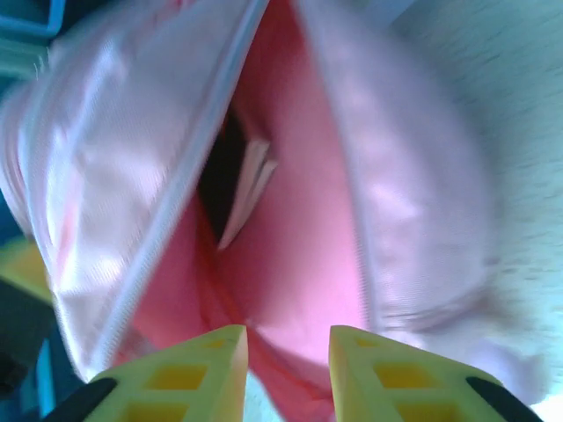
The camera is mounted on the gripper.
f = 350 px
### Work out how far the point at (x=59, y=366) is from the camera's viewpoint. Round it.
0.63 m

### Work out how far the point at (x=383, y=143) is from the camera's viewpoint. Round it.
0.18 m

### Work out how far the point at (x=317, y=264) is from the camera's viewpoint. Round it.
0.23 m

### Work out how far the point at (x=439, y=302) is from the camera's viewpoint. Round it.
0.21 m

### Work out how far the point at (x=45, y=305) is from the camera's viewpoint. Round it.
0.18 m

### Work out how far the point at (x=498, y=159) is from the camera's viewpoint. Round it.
0.21 m

